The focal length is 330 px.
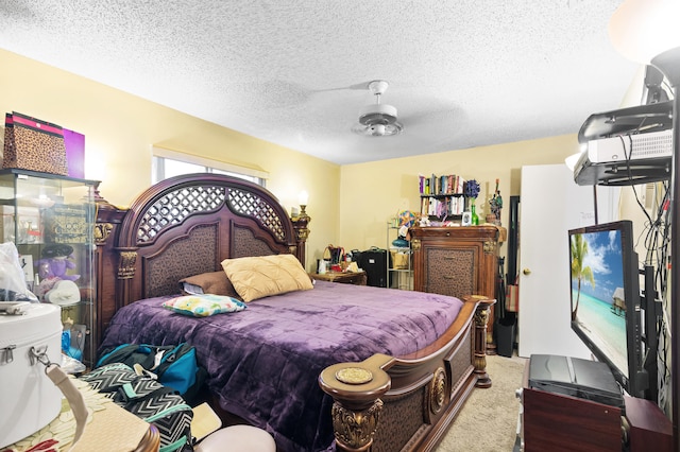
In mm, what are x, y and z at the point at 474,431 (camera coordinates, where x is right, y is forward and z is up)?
(839, 2064, -1283)

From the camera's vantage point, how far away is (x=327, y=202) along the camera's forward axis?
4969 millimetres

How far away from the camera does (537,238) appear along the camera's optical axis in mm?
3482

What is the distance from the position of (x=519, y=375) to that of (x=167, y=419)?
2.99 metres

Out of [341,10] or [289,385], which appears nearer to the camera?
[289,385]

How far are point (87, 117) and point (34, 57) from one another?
43 centimetres

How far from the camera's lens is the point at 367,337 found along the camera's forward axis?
1.54 m

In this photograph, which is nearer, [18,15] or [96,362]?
[18,15]

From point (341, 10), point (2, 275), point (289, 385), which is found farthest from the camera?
point (341, 10)

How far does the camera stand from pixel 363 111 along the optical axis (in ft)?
8.24

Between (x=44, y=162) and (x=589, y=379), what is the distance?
2764mm

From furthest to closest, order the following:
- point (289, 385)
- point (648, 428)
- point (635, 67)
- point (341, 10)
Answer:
point (635, 67), point (341, 10), point (289, 385), point (648, 428)

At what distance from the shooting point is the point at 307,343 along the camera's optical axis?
1439mm

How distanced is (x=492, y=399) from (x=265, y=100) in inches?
116

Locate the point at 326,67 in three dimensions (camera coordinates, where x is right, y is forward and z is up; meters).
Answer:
(-0.09, 2.18, 1.05)

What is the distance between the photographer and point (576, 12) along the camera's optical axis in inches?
64.2

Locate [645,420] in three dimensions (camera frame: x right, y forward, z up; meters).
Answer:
(0.90, 0.97, -0.57)

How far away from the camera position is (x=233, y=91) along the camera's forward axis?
2600mm

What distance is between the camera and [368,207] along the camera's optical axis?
497cm

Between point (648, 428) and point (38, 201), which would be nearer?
point (648, 428)

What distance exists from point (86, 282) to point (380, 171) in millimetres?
3736

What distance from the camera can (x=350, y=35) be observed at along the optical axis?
1842 mm

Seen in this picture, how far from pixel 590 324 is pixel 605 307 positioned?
247 mm
